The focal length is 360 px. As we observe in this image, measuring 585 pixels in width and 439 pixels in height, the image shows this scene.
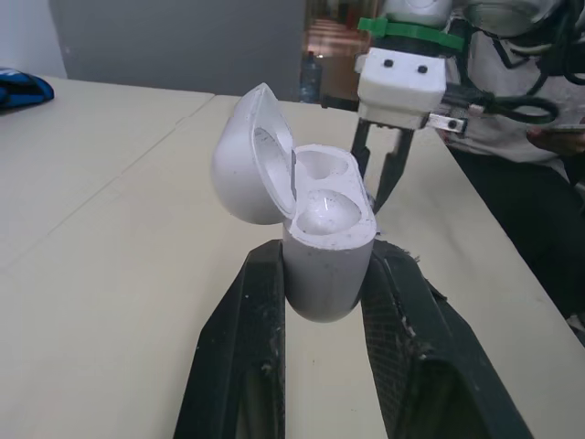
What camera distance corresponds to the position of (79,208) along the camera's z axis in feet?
1.075

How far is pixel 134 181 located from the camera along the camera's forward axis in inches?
14.87

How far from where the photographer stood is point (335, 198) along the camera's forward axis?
8.5 centimetres

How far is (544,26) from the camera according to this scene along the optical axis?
261 millimetres

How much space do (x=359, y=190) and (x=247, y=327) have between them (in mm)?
43

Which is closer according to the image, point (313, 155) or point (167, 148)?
point (313, 155)

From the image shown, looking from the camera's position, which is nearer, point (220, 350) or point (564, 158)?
point (220, 350)

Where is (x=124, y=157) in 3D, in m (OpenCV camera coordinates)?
(-0.200, -0.073, 0.427)

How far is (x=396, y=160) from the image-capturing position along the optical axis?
28.8 centimetres

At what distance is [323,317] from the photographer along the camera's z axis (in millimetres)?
87

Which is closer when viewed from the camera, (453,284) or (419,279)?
(419,279)

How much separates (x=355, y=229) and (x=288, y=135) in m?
0.036

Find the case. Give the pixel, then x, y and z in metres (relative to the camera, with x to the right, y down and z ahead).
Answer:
(328, 265), at (0.007, 0.010, 0.075)

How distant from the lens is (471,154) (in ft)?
3.316

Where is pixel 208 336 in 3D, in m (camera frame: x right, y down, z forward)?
(-0.015, 0.021, 0.064)

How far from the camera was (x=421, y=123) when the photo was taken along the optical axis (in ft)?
0.754

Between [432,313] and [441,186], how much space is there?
0.393 meters

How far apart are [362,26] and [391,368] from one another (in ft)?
0.801
